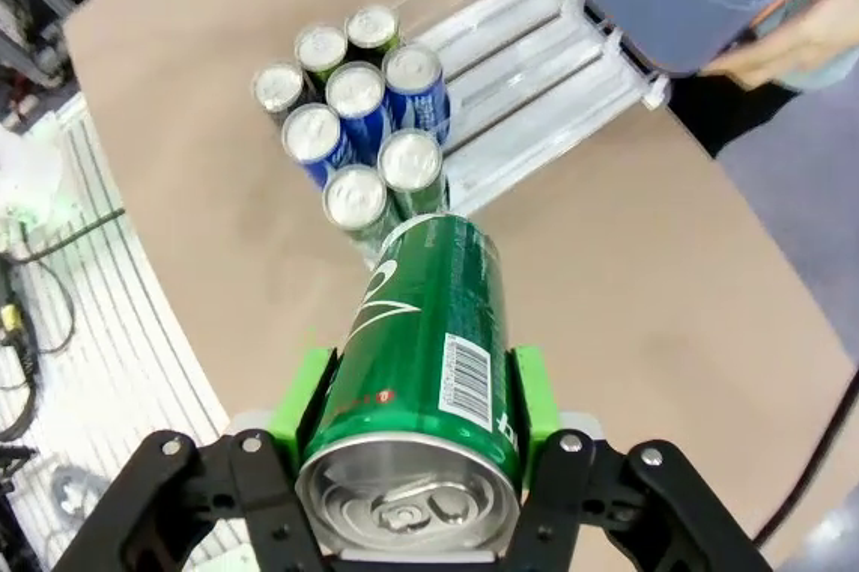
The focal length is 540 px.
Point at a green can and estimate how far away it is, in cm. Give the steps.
Position in the image: (409, 154)
Opposite edges: (383, 178), (441, 167)
Span in pixels = √((441 − 383)² + (178 − 167)²) = 59 px
True span ≈ 4.6 cm
Distance = focal length × true span ÷ span in pixels = 540 × 4.6 ÷ 59 = 42.1 cm
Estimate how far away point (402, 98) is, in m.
0.463
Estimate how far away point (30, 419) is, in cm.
68.2
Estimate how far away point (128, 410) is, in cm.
67.6
